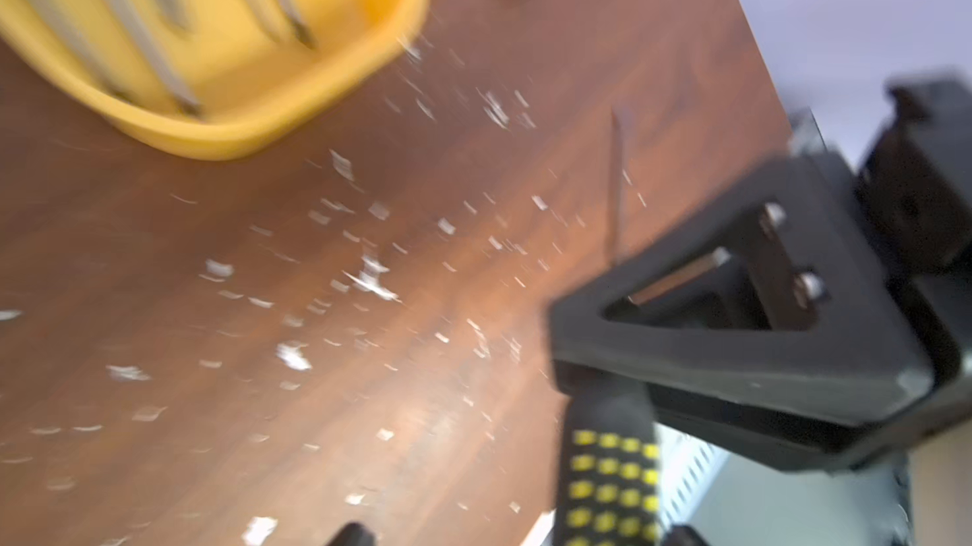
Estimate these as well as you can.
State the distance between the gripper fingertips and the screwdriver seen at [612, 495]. 0.023 m.
